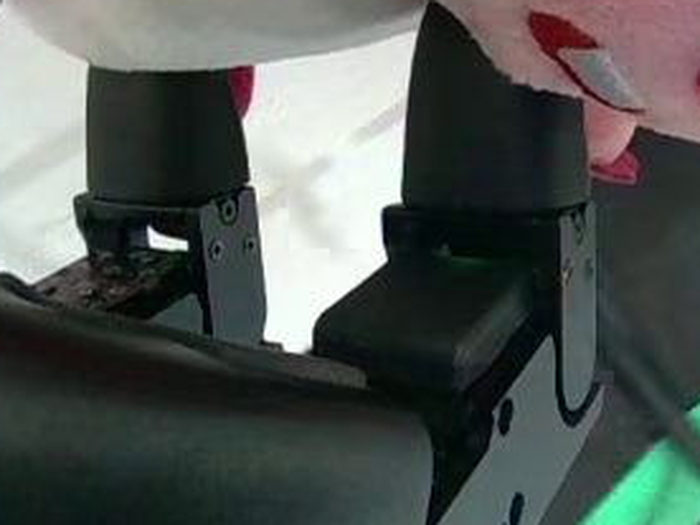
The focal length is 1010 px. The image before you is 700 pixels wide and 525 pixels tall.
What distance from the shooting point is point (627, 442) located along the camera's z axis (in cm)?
74.6

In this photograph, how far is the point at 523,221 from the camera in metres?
0.121

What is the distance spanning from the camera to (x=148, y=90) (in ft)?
0.466

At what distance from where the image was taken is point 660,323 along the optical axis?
0.762 m

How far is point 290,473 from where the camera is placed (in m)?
0.074

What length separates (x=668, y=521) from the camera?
32.97 inches

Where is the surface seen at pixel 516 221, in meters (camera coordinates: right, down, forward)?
(0.020, -0.005, 0.121)

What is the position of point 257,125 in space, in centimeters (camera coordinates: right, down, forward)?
(-3.4, -5.2, 37.8)

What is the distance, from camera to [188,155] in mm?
146

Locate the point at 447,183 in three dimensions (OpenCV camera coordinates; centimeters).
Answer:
(1.2, -1.0, 12.2)

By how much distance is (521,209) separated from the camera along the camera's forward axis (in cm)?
12.1

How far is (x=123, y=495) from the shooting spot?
0.066 meters
